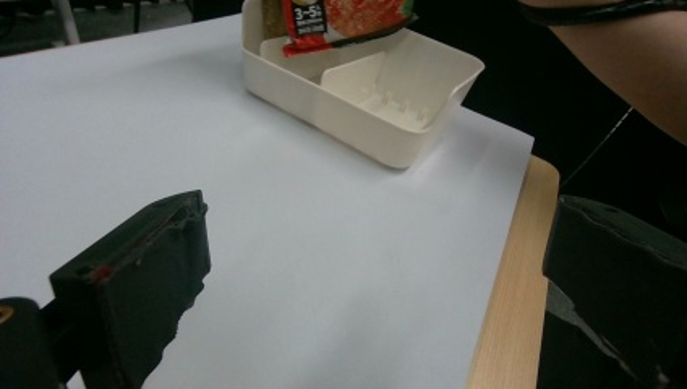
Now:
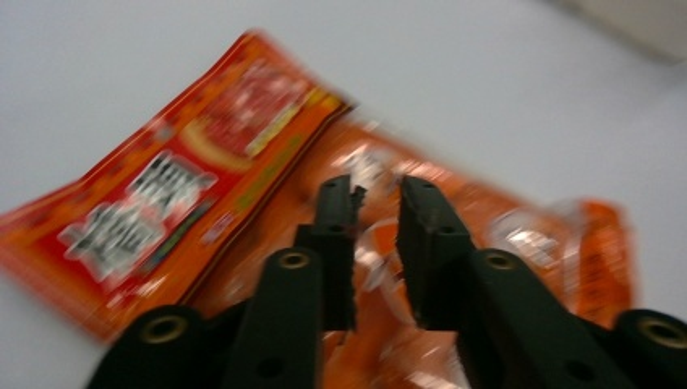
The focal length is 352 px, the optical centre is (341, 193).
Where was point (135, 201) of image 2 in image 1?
out of view
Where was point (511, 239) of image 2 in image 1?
out of view
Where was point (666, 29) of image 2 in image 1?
[380, 145]
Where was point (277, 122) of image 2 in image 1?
out of view
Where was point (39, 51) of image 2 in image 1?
out of view
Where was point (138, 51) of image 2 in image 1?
out of view
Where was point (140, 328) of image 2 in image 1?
on the gripper
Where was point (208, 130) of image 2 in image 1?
out of view
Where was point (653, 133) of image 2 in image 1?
[377, 266]
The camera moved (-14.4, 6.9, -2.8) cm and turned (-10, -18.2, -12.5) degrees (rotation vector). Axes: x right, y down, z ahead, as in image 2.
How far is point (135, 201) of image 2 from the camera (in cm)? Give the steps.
In image 1: out of view, so can't triangulate
Depth by eye ≈ 16.7 cm
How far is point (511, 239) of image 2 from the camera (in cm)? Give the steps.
In image 1: out of view, so can't triangulate
Depth by eye ≈ 16.6 cm
